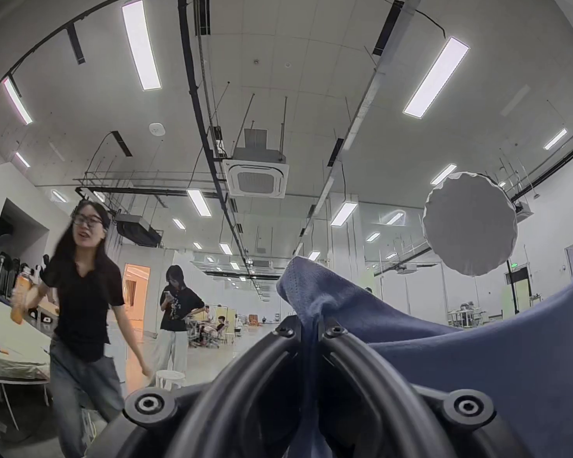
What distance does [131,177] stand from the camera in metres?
6.645

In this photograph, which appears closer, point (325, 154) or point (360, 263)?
point (325, 154)

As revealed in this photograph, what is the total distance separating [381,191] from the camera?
734.4 centimetres

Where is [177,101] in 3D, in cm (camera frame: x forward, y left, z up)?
(417.2, 258.1, 288.2)

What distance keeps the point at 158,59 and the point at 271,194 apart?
148.03 inches

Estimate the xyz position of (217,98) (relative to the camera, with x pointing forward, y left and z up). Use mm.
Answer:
(4241, 1601, 2881)

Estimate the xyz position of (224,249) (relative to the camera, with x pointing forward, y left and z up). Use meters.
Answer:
(8.240, 2.374, -0.779)

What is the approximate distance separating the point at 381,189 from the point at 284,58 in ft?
18.087

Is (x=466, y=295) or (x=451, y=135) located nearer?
(x=451, y=135)

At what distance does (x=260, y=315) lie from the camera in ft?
25.641

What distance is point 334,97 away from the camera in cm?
411.5

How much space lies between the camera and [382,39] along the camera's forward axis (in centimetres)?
268.7

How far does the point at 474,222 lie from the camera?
1.210 metres

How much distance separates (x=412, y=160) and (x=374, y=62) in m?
3.485

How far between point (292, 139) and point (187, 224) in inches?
228.16

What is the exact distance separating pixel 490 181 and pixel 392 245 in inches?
367.16

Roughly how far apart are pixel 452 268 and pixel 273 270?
7.968 metres

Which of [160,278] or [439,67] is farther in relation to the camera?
[160,278]

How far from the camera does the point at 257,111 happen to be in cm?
462.6

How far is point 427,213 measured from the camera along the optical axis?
1.588 m

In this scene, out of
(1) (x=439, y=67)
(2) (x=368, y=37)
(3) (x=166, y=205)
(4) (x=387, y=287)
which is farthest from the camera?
(3) (x=166, y=205)

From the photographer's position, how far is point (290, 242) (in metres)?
9.721

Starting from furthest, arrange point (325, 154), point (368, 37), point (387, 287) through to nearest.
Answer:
point (325, 154) → point (387, 287) → point (368, 37)
